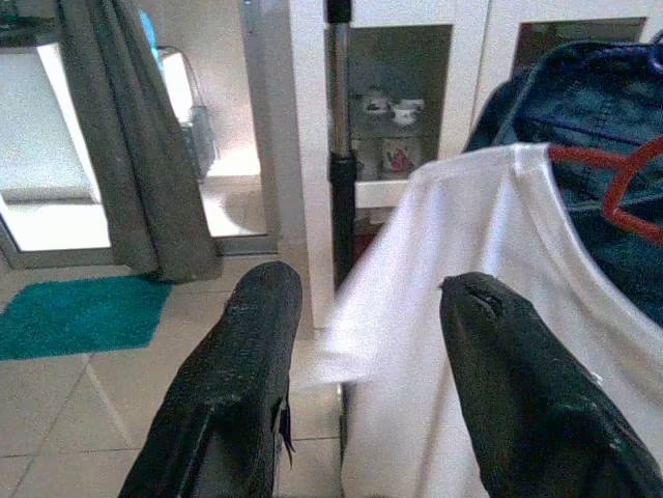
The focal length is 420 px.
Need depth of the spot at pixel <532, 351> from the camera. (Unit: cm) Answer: 6.8 centimetres
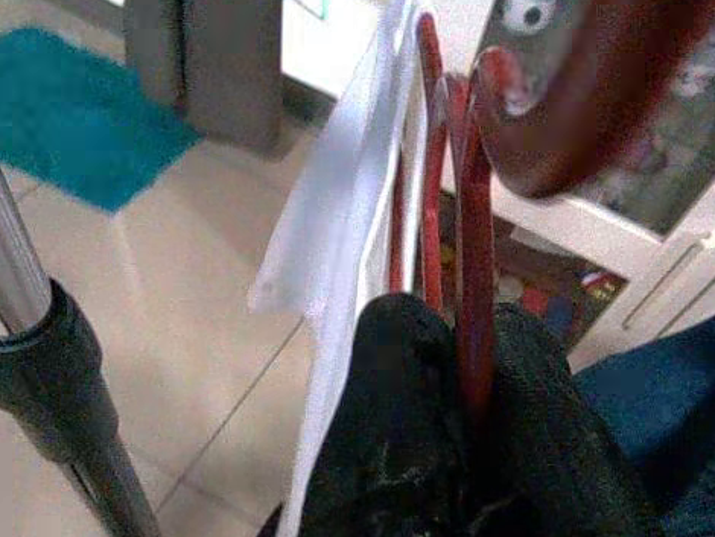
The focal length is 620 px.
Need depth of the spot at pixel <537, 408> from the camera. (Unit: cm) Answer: 6.4 centimetres
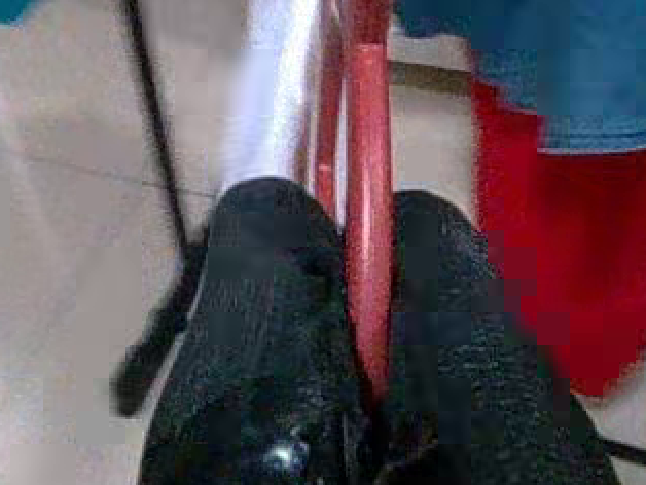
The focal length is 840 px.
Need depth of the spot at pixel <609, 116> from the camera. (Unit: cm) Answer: 41.3 centimetres
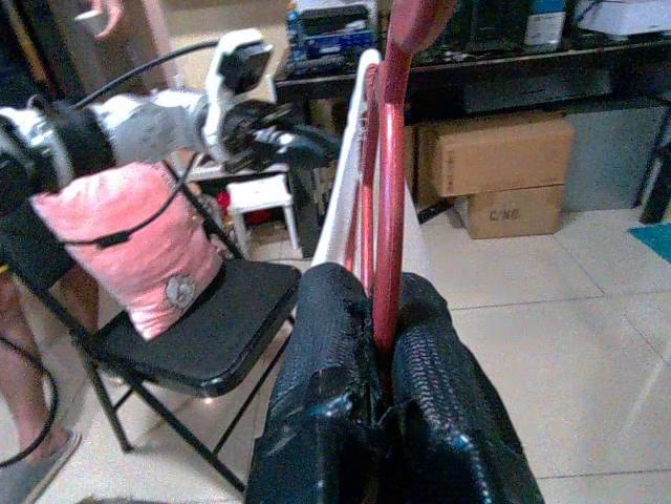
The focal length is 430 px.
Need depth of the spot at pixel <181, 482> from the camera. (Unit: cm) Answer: 103.2 centimetres
